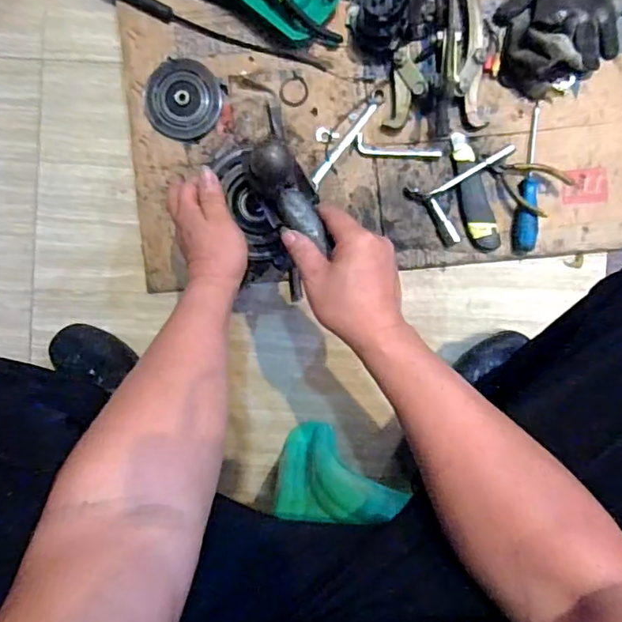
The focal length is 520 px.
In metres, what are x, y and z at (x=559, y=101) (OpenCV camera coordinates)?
(0.337, -0.283, 0.707)

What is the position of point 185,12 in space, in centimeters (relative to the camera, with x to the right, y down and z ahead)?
(-17.4, -41.2, 72.3)

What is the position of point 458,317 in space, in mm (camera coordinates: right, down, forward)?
(207, 10, 726)

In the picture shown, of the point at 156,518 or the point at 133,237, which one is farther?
the point at 133,237

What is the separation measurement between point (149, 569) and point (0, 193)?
0.684m

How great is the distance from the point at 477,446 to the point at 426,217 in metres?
0.426

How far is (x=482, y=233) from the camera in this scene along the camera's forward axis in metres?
0.693

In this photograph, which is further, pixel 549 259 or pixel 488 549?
pixel 549 259

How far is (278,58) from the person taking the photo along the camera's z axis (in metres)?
0.731

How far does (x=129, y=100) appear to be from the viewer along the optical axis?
73.7cm

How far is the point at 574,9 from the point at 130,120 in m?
0.614

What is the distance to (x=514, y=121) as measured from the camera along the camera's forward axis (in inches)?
27.96

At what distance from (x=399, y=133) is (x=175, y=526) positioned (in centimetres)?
59.1

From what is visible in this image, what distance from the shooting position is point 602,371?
0.371 metres

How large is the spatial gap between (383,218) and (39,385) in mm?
490

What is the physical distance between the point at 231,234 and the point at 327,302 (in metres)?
0.135

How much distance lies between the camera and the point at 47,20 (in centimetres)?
73.2

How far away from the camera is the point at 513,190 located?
69.5 cm

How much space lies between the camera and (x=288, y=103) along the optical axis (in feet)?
2.359

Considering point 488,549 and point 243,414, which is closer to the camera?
point 488,549

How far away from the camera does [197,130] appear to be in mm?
724
